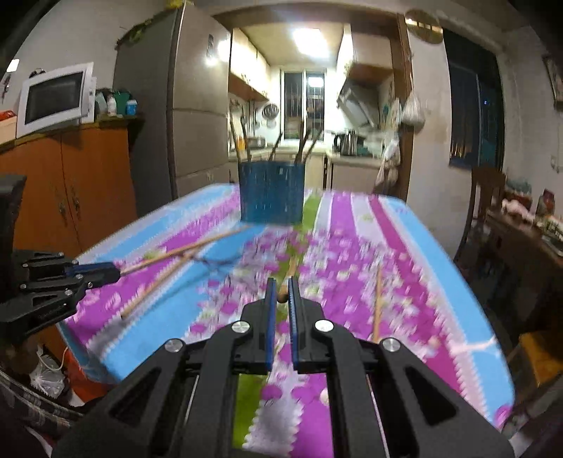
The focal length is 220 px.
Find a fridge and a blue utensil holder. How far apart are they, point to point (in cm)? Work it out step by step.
Fridge: pixel (172, 67), depth ≈ 72.4 cm
Blue utensil holder: pixel (272, 186), depth ≈ 45.4 cm
Difference across the image ≈ 88.6 cm
Depth difference = 72.4 − 45.4 = 27.0 cm
Distance = √(difference across the image² + depth difference²) = √(88.6² + 27.0²) = 92.6 cm
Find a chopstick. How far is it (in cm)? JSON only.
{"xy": [204, 242], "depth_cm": 41.4}
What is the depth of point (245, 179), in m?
0.46
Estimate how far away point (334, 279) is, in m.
0.31
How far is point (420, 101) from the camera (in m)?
1.11
